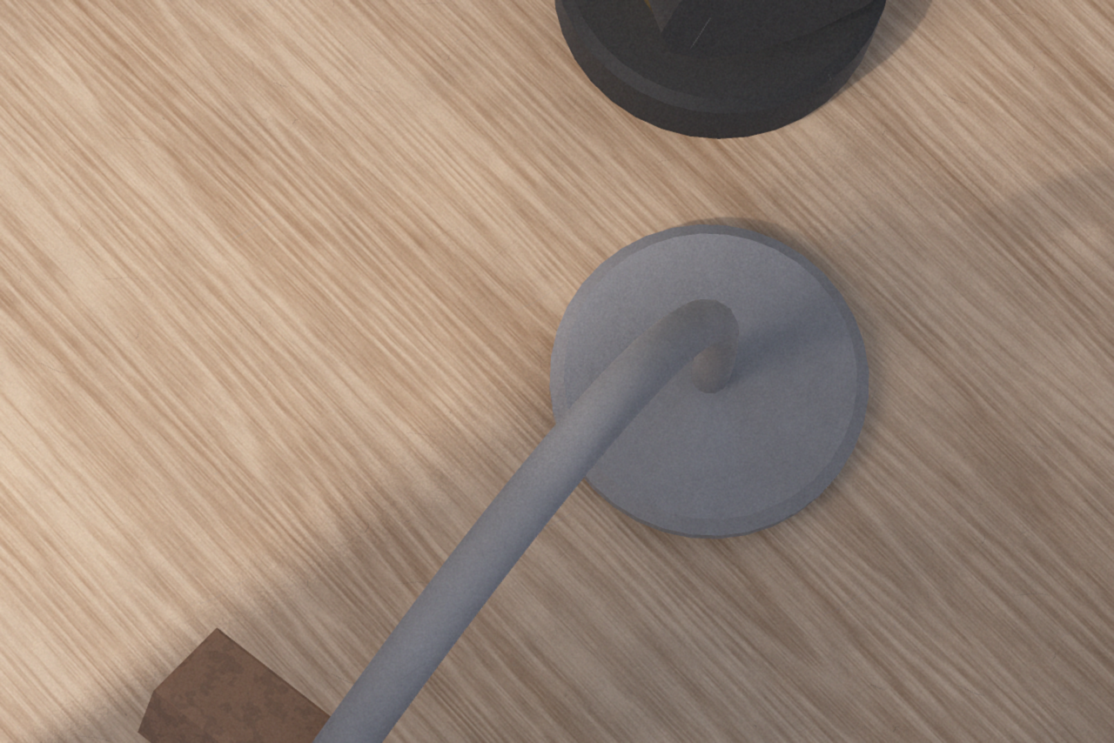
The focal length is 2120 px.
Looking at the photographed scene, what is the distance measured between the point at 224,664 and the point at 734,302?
0.290m

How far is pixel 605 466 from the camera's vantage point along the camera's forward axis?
0.741 m

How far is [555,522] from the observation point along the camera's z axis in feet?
2.476

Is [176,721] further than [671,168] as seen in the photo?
No

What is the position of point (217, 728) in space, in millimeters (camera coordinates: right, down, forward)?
(-82, 86, 513)

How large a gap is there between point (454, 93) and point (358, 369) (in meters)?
0.111

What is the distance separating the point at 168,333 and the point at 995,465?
0.993ft

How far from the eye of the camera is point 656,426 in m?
0.744

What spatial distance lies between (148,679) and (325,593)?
0.223 ft

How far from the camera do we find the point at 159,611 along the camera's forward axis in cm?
74.7

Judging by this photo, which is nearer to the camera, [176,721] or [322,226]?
[176,721]

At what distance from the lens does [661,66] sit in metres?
0.757

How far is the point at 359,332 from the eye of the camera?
2.527 ft

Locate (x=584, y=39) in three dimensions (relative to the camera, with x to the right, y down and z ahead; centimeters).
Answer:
(1.0, -12.0, 76.3)

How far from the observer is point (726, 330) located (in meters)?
0.610

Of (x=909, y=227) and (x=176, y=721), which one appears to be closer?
(x=176, y=721)

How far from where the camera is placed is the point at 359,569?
2.462 ft

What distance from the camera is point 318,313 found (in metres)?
0.772

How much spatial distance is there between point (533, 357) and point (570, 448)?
0.250m

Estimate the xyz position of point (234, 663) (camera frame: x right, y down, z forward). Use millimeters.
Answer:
(-80, 72, 525)

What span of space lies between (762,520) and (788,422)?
3.6cm
